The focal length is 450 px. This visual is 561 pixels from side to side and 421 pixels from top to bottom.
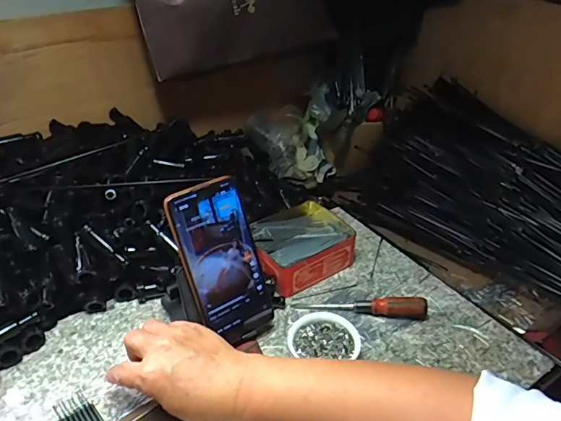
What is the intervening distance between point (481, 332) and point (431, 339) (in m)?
0.060

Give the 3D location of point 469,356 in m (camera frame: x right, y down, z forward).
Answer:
(0.202, 0.156, 0.481)

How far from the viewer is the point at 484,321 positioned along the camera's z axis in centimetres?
52.0

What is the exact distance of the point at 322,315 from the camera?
489 millimetres

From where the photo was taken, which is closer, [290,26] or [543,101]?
[290,26]

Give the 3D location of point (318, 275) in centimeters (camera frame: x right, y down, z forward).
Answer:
(4.8, 8.3, 57.3)

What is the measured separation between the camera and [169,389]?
0.361 meters

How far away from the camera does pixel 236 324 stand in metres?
0.471

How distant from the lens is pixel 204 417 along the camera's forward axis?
0.363 meters

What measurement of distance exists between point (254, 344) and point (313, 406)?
13.2 centimetres

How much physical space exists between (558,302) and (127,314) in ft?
1.693

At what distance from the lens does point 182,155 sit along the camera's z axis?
2.432 ft

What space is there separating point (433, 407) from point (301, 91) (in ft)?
2.002

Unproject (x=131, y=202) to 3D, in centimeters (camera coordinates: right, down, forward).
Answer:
(-18.7, -1.0, 56.6)

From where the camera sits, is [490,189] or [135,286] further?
[490,189]

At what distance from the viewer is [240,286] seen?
0.469 meters

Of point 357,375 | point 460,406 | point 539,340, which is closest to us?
point 460,406

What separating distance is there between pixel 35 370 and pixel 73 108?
0.365 meters

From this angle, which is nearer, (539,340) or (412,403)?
(412,403)

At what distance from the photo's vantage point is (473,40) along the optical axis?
2.635 feet

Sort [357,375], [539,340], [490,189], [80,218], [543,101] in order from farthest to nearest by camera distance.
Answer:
[543,101] → [490,189] → [80,218] → [539,340] → [357,375]

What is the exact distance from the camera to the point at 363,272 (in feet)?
1.941

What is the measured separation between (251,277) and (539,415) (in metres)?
0.276
